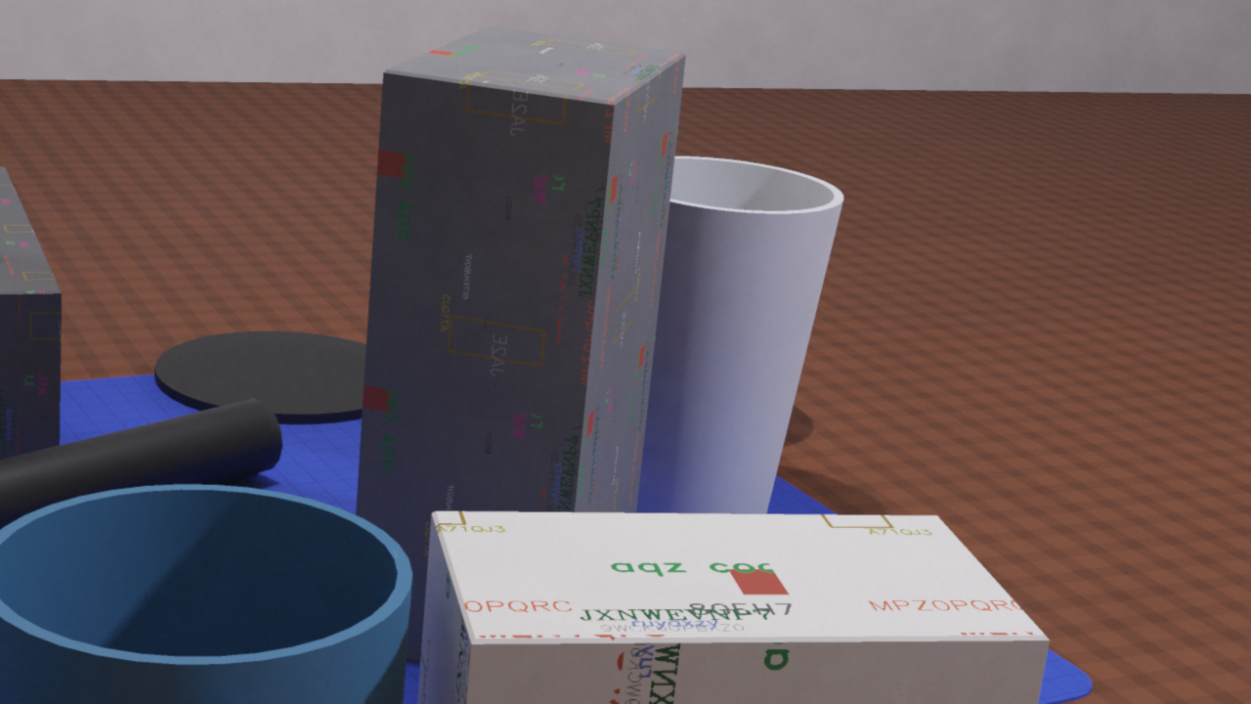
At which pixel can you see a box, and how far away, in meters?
(513, 282), 0.505 meters

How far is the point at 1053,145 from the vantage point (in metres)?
1.388

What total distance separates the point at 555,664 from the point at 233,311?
48.0cm

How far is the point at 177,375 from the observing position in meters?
0.734

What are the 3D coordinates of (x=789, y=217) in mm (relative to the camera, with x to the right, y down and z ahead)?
(51, -42, 612)

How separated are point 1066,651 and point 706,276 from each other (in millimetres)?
158

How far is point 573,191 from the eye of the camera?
0.495 meters

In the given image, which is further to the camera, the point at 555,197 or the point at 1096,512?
the point at 1096,512

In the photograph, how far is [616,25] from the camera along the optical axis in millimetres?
1422

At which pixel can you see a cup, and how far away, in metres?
(731,331), 0.623 metres

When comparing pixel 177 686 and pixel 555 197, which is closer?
pixel 177 686

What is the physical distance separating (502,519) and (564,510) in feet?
0.276

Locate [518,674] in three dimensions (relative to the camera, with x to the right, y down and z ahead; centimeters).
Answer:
(-2.1, 6.3, 38.3)

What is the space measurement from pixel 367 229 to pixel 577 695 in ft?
2.036

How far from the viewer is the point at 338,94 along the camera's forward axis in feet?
4.283

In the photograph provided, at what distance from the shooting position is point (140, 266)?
88.2 centimetres

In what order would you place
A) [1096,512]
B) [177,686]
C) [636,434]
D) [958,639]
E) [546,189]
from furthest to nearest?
[1096,512] > [636,434] > [546,189] > [958,639] > [177,686]

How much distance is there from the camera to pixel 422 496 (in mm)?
528

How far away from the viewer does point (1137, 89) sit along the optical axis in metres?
1.655
